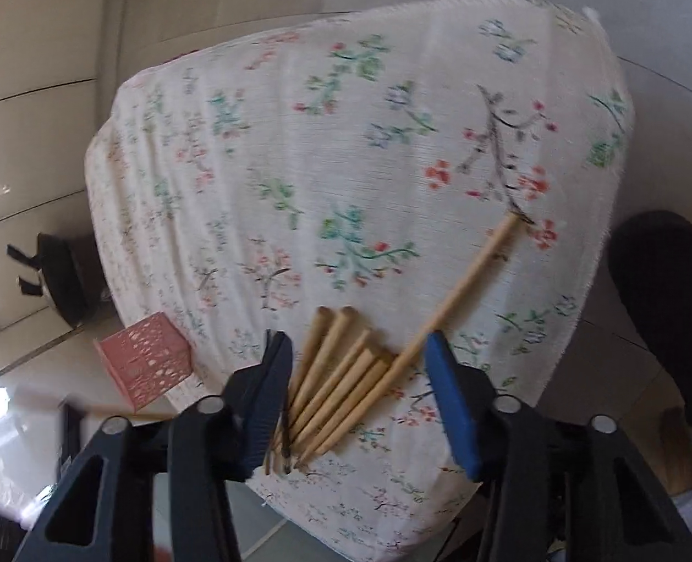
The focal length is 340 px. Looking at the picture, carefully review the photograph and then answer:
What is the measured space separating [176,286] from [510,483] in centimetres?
32.9

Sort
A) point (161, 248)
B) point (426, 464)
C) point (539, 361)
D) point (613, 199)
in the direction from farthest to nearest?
point (161, 248) > point (426, 464) > point (539, 361) > point (613, 199)

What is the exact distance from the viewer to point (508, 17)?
84 mm

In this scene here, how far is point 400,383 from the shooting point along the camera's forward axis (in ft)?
0.567

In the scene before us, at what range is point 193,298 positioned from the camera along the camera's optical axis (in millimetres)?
293

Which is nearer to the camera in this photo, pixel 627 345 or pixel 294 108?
pixel 294 108

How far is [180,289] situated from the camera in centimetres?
30.7

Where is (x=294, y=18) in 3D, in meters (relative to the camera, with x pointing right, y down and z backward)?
(-0.083, -0.392, -0.395)

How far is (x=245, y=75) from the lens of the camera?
15.4cm

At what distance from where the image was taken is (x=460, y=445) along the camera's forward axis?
70mm

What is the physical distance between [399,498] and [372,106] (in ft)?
0.867

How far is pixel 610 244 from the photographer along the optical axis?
11.03 inches

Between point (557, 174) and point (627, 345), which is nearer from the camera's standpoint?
point (557, 174)

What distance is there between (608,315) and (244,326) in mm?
395

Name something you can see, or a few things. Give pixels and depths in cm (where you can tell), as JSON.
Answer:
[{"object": "black bag", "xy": [58, 277]}, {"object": "pink perforated basket", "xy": [143, 359], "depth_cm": 32.3}]

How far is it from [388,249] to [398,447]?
0.432 feet

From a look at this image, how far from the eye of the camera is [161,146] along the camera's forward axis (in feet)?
0.777

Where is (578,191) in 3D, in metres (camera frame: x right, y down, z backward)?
(0.077, -0.028, -0.090)
